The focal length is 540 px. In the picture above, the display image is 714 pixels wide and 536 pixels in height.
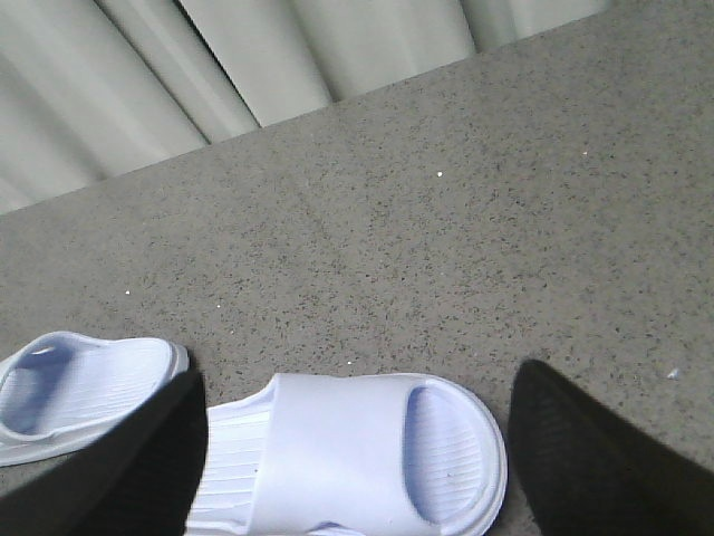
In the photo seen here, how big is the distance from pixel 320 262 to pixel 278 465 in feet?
0.68

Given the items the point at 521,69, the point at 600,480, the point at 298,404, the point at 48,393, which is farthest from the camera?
the point at 521,69

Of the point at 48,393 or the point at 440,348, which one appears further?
the point at 48,393

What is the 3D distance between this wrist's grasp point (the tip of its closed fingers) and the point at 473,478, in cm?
18.5

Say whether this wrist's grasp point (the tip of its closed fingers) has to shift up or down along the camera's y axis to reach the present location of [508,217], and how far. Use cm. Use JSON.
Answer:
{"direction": "up", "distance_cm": 6.1}

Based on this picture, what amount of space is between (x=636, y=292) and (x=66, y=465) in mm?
328

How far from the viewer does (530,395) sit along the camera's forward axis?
0.11m

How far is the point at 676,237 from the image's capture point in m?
0.35

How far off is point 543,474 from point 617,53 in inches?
19.21

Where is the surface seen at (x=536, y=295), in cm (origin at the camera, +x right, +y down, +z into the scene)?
(11.4, 2.6, 35.7)

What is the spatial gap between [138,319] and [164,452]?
0.45m

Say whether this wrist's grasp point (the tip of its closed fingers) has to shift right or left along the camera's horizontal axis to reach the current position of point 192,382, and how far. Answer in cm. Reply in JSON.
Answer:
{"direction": "left", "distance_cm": 3.3}

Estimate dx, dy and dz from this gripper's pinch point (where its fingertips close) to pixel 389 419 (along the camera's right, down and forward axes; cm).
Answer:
(1.5, 5.5, 17.4)

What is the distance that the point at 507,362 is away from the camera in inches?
13.16

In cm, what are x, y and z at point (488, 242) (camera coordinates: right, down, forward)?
(9.4, -1.0, 40.3)

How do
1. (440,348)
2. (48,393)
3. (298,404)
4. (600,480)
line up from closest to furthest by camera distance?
1. (600,480)
2. (298,404)
3. (440,348)
4. (48,393)

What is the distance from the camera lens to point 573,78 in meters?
0.49

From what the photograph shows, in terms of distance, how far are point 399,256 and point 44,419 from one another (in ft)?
1.01

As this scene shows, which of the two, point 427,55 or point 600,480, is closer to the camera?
point 600,480

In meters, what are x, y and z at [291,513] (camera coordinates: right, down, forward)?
(-0.034, 0.127, 0.273)

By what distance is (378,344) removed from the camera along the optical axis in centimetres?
38.0

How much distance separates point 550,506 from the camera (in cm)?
10.0

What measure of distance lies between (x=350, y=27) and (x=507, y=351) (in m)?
0.40

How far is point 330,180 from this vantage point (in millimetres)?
534

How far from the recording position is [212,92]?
0.63m

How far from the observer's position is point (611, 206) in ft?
1.25

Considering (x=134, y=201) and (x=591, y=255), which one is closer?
(x=591, y=255)
